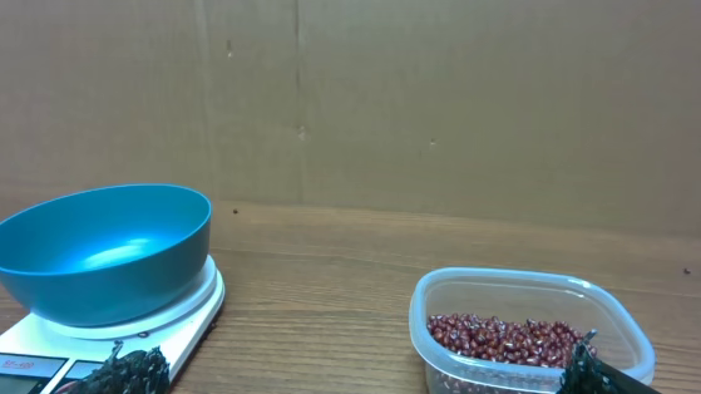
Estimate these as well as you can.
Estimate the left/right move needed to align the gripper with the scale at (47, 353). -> left: 24.9cm
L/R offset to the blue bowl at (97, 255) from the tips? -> left: 26.7cm
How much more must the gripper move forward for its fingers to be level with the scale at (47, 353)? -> 16.9cm
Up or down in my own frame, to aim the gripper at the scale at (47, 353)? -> down
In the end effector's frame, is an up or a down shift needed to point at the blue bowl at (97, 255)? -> down
